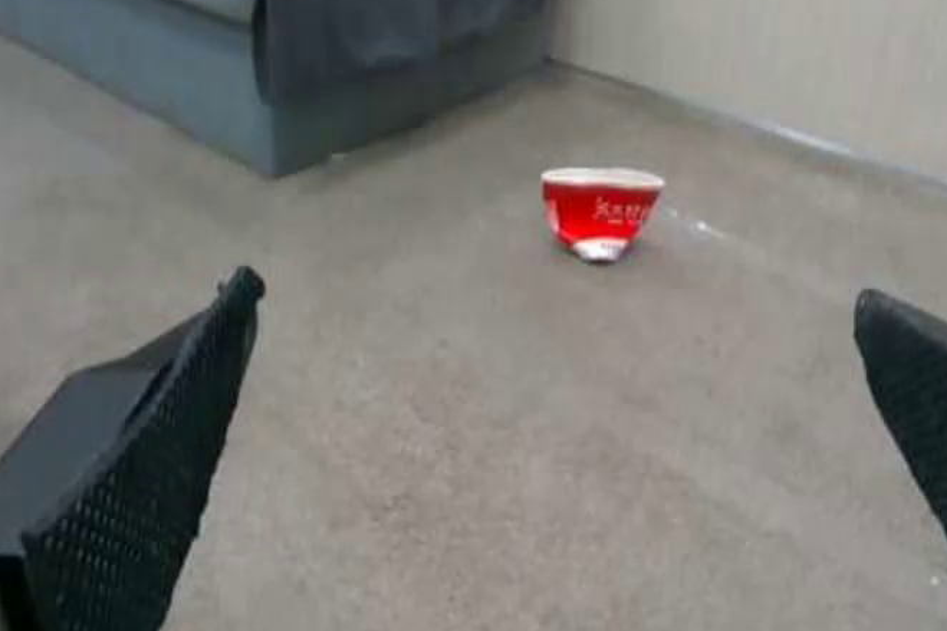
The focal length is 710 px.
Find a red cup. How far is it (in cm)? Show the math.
Location: (602, 210)
Edges: (546, 215), (651, 215)
Size in pixels = 651 - 546 = 105 px
Physical size ≈ 13.7 cm
Distance = focal length · physical size / size in pixels = 710 · 13.7 / 105 = 92.6 cm
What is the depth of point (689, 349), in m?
0.771
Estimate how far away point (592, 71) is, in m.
1.515
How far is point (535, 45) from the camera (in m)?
1.476
